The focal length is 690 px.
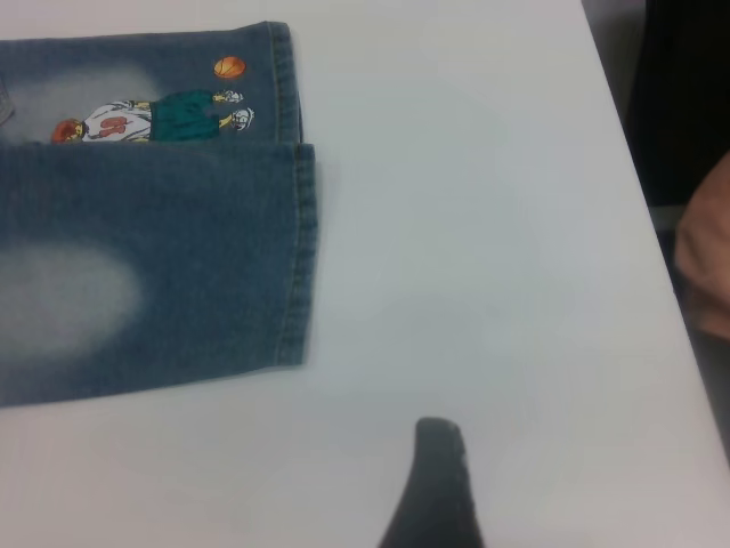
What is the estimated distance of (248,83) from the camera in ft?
2.008

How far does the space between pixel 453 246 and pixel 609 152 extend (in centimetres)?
15.0

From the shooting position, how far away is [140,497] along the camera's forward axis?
0.422 metres

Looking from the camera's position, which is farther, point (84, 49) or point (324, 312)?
point (84, 49)

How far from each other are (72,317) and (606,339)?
0.363 m

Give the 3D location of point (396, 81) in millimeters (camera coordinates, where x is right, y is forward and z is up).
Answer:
(32, 601, 172)

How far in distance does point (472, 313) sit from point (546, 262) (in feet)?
0.222

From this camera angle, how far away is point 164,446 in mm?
438

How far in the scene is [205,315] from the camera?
48.1cm

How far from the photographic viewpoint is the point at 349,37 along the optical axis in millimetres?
638

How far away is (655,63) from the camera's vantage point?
0.795m

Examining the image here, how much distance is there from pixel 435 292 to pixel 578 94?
0.227 metres

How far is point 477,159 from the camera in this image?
21.48 inches

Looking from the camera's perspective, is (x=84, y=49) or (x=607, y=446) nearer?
(x=607, y=446)

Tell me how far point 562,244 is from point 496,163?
88mm

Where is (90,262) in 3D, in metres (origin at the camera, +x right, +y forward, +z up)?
(-0.197, 0.512, 0.013)

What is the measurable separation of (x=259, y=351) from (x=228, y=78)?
0.278 meters

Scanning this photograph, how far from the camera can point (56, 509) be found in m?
0.423

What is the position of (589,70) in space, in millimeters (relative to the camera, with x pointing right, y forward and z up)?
(194, 591, 177)

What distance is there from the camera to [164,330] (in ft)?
1.569

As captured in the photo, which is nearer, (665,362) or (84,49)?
(665,362)
